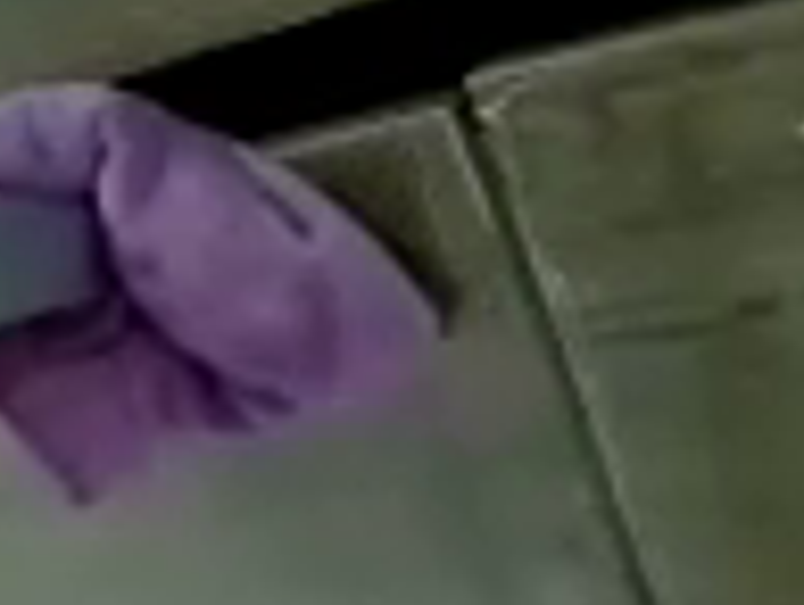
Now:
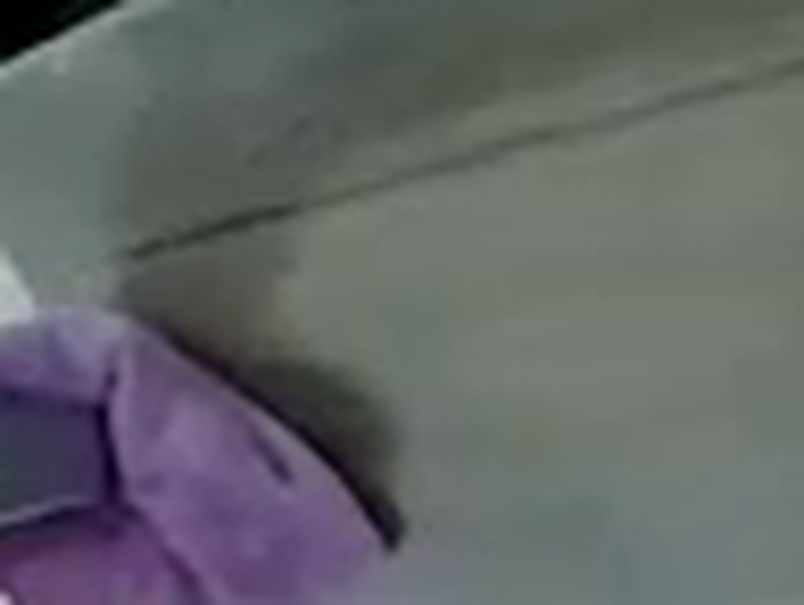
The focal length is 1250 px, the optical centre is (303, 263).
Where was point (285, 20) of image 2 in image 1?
out of view
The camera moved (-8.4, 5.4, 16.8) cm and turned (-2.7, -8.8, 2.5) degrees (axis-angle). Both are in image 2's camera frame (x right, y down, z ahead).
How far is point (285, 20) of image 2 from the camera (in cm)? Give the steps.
Same point in image 1: out of view, so can't triangulate
Depth ≈ 27.1 cm
